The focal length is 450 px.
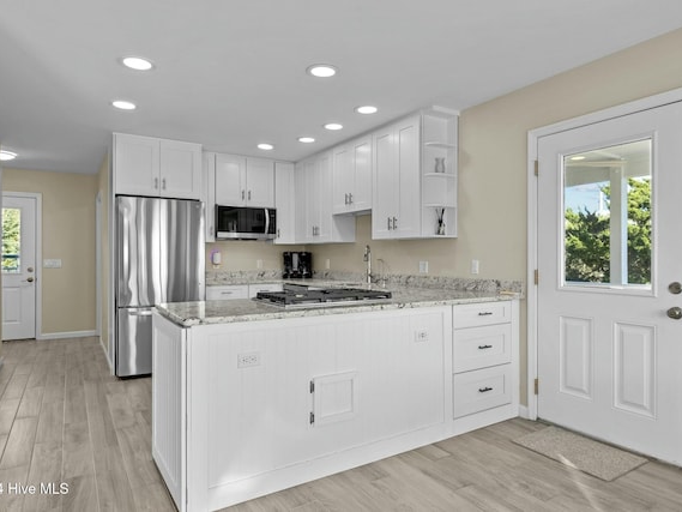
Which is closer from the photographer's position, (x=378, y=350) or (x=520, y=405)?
(x=378, y=350)

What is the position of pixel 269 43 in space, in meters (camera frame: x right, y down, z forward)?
(-0.41, -1.20, 2.55)

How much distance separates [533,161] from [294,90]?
178 centimetres

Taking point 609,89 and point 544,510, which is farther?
point 609,89

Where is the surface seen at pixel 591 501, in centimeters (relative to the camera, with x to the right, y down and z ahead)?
(120, 117, 214)

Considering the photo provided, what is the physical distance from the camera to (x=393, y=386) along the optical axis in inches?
105

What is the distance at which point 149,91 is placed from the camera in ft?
10.7

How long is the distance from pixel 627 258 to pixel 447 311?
1.09 metres

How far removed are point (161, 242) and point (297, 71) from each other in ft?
7.99

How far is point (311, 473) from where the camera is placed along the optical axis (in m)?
2.35

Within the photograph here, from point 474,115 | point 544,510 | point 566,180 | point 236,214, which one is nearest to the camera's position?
point 544,510

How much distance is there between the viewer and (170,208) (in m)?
4.53

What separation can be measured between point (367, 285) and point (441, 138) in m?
1.64

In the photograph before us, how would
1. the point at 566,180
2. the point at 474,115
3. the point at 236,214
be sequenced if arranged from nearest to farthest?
the point at 566,180
the point at 474,115
the point at 236,214

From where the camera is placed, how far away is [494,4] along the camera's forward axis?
2.16 m

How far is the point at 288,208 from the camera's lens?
573 cm

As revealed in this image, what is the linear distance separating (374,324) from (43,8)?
91.1 inches

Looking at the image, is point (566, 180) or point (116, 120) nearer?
point (566, 180)

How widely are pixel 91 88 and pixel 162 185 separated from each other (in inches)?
56.5

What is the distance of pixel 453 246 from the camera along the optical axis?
380cm

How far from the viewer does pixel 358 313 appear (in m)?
2.51

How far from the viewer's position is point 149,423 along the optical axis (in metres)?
3.18

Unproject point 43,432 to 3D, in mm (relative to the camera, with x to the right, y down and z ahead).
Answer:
(-1998, 1185, 3028)
